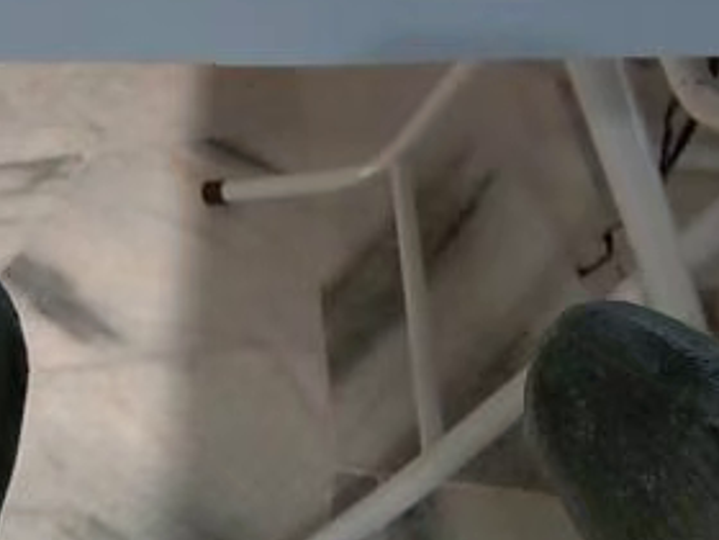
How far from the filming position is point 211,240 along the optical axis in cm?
105.9

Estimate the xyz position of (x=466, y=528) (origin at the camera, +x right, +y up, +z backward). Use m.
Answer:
(0.087, -0.217, -0.887)

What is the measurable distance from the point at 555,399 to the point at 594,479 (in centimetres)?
1.8

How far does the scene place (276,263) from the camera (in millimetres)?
1043

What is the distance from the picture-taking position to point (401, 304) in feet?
3.34

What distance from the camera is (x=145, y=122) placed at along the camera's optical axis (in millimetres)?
1168

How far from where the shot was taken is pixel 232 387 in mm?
950

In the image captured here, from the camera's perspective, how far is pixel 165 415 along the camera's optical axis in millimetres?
929

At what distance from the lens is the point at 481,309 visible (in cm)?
103.0

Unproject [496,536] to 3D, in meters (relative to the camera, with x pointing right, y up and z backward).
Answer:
(0.112, -0.222, -0.885)

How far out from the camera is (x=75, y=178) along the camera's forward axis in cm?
110.4

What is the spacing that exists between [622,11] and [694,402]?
0.14 metres

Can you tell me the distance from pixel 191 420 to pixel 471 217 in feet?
1.23

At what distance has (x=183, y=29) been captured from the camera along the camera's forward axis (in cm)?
20.5

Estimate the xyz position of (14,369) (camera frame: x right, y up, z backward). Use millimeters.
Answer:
(-51, -15, -149)

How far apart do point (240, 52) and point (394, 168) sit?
0.78m
